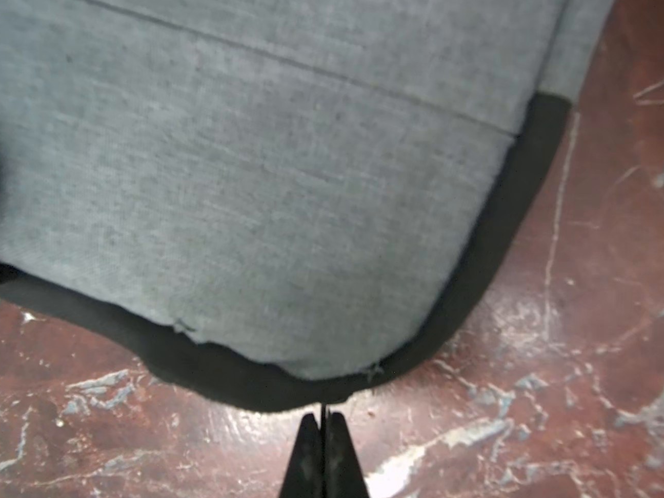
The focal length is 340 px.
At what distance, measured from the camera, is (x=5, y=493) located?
5.91 inches

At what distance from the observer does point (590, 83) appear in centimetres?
9.3

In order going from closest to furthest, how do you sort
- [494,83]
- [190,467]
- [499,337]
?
[494,83] → [499,337] → [190,467]

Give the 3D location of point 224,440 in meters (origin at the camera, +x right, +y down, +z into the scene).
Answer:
(-0.040, 0.066, 0.130)

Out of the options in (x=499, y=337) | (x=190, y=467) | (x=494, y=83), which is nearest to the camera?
(x=494, y=83)

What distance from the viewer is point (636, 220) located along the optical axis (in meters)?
0.099

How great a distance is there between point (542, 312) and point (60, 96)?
0.151 meters

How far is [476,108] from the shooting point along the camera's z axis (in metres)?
0.088

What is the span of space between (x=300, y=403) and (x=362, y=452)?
0.032 m

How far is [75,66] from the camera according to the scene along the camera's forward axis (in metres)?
0.089

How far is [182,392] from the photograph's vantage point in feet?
0.421

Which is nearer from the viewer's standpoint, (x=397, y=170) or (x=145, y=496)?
(x=397, y=170)

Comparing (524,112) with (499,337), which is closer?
(524,112)

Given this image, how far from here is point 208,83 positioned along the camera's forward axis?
87 mm

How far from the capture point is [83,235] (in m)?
0.101

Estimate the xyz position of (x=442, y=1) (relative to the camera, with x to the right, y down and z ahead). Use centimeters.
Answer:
(2.7, -5.6, 8.2)

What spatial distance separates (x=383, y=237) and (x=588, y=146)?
6.1cm

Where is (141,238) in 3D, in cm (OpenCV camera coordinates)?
(-5.6, -0.3, 9.9)

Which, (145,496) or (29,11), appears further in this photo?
(145,496)

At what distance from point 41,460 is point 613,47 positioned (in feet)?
0.793

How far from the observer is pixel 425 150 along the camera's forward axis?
0.297 ft

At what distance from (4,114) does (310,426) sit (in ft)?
0.382

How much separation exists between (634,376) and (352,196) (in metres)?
0.100
